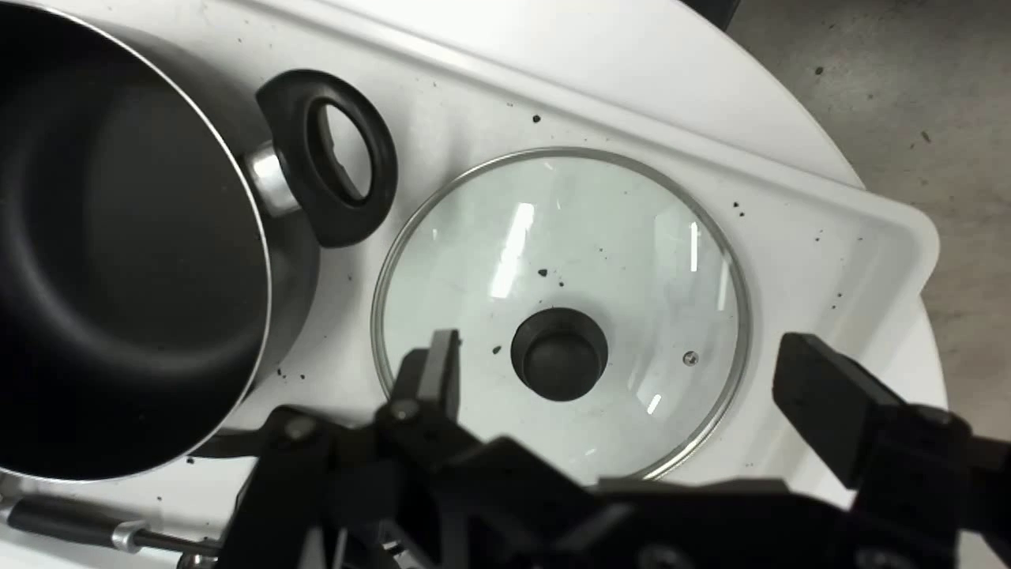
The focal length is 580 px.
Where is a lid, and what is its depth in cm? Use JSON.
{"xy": [588, 264], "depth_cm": 37.4}
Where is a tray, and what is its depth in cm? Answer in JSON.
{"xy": [909, 228], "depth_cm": 33.2}
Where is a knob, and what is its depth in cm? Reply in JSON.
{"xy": [558, 360], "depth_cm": 34.7}
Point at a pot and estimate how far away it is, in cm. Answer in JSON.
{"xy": [134, 254], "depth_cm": 39.2}
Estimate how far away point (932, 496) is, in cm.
8.7
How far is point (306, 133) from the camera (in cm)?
27.4
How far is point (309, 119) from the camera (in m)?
0.28
